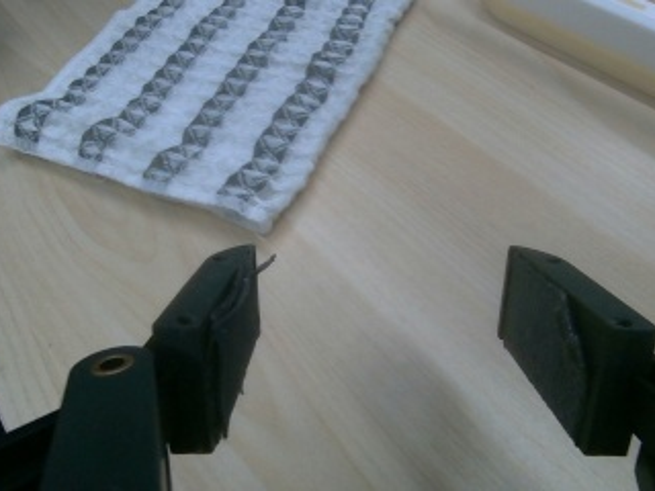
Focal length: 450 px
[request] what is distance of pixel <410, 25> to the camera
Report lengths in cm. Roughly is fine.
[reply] Somewhere near 22 cm.
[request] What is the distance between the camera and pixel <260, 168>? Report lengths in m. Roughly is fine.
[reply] I'd estimate 0.17 m.
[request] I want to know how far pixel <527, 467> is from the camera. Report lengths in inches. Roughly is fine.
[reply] About 5 in from the camera.
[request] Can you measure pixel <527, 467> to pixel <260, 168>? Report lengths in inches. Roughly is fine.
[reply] roughly 5 in
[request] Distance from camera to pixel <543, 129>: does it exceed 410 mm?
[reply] no
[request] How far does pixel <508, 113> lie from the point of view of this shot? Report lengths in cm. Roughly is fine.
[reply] Maybe 19 cm.
